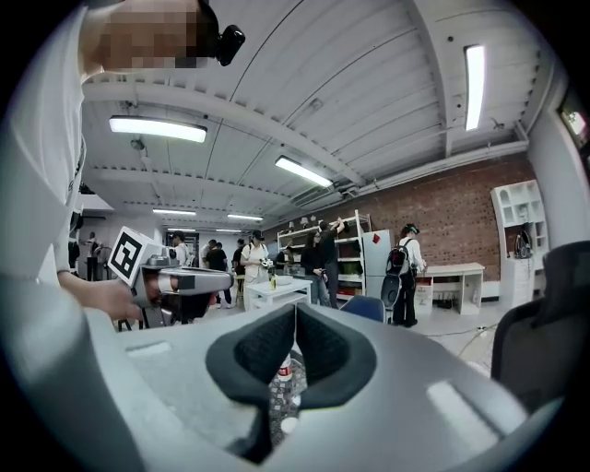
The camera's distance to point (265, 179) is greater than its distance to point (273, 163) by 54 cm.
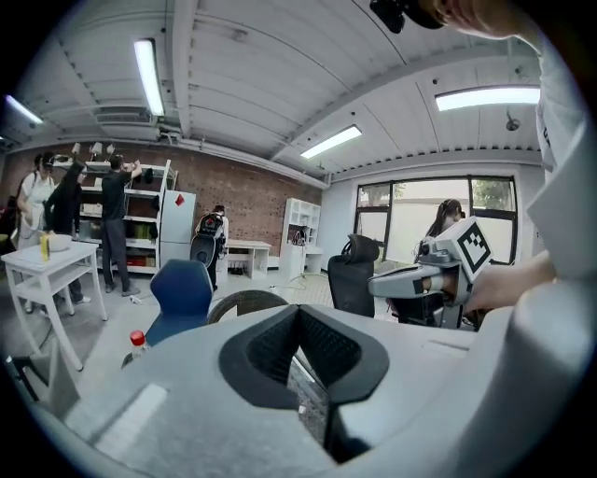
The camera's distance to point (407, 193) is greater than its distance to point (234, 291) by 50 cm.
